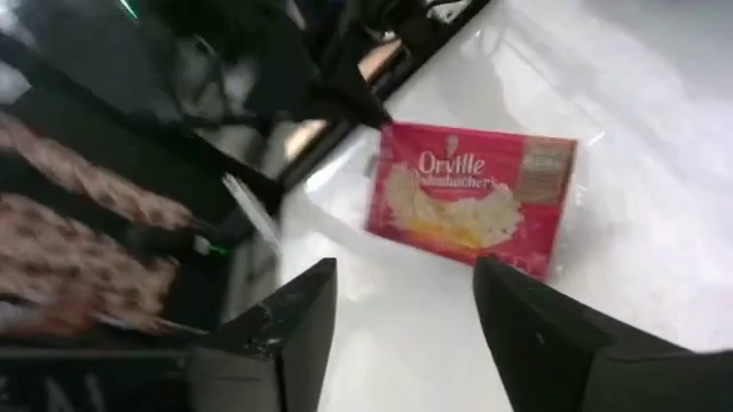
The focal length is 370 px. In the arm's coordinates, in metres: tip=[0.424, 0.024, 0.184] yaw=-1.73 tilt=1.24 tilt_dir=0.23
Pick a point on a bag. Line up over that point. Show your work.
Bag: at (470, 200)
Where the gripper would land: (632, 386)
Gap right in the picture ≈ -0.040 m
Gap up in the picture ≈ 0.126 m
Picture right, in the arm's axes = (cos(yaw), sin(yaw)) = (cos(-1.73), sin(-1.73)) = (-0.159, -0.987)
Picture up, in the arm's axes = (-sin(yaw), cos(yaw)) = (0.987, -0.159)
Move = gap right * picture right + gap up * picture up = -0.040 * (-0.159, -0.987) + 0.126 * (0.987, -0.159) = (0.131, 0.019) m
Target = tip + move = (0.424, 0.024) + (0.131, 0.019) = (0.555, 0.043) m
Length of the move = sqrt(0.131^2 + 0.019^2) = 0.132 m
Lined up before moving (within 0.02 m)? 0.132 >= 0.02, so no
